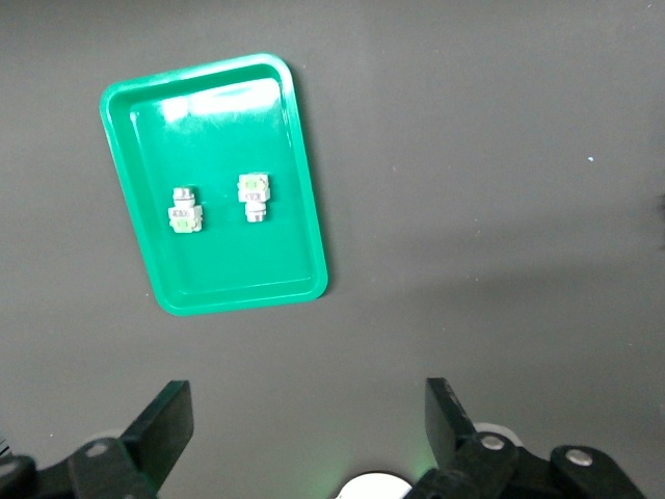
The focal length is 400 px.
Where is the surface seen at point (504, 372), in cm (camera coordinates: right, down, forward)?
(25.7, 18.1, 61.0)

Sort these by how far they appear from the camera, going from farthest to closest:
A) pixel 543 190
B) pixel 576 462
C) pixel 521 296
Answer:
pixel 521 296
pixel 543 190
pixel 576 462

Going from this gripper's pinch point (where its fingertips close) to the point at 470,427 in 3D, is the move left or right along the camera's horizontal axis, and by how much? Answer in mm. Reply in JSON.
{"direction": "right", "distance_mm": 50}

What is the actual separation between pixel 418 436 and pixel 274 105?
554 millimetres

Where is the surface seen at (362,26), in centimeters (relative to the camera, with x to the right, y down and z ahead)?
(3.3, -28.3, 49.8)

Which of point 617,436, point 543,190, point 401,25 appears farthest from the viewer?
point 617,436

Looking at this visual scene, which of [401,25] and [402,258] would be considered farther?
[402,258]

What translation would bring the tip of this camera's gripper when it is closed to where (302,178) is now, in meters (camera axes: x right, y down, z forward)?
(-0.033, -0.161, 0.365)

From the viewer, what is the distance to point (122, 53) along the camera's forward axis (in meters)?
0.535

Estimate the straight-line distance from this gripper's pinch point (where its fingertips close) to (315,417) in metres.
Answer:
0.544

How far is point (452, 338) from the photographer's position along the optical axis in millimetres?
603

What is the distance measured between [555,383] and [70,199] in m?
0.784

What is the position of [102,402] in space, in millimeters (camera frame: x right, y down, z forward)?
(-410, 262, 701)

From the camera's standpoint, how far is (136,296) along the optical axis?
635mm

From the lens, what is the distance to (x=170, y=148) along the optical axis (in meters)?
0.564

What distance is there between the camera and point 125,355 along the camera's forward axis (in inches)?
26.33

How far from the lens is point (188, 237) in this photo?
0.598 metres

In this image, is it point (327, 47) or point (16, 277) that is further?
point (16, 277)

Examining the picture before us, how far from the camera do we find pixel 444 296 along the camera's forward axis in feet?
1.923

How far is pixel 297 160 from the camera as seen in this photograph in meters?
0.523

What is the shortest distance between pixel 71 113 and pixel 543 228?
67.7 cm

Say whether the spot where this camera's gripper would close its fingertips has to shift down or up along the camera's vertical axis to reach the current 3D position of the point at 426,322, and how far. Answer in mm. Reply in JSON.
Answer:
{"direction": "down", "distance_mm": 40}

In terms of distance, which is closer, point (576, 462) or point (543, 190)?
point (576, 462)

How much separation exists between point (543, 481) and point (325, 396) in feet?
1.924

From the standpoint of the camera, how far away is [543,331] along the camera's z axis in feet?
1.922

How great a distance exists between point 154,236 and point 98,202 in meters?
0.104

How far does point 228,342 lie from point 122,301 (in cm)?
18.2
